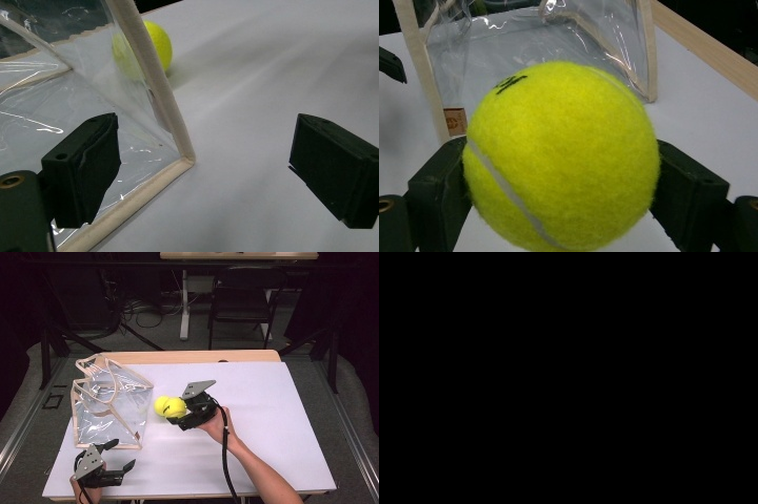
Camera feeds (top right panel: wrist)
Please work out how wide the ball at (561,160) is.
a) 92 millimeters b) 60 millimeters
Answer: b)
